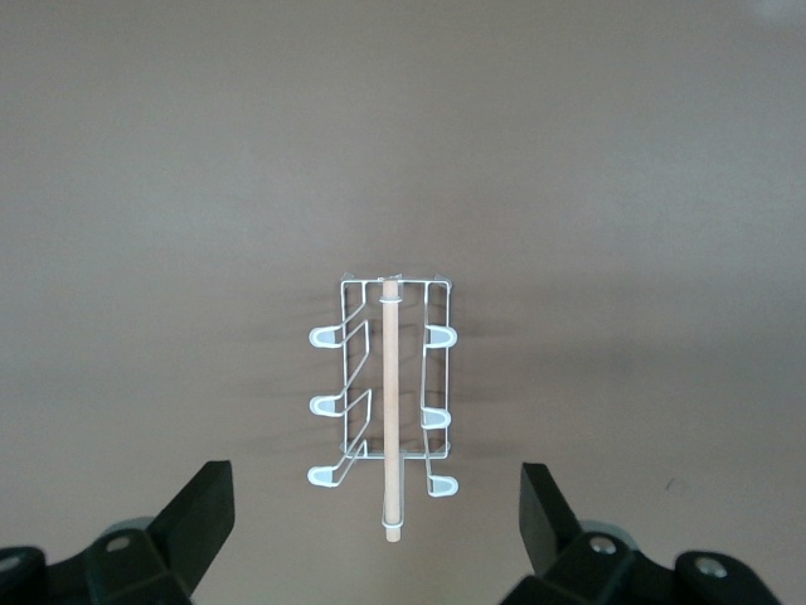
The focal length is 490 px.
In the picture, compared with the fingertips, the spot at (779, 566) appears lower.
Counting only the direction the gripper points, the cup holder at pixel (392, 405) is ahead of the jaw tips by 28 cm.
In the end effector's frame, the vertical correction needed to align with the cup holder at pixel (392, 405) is 5 cm down.
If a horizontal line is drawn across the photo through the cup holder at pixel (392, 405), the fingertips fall below it.
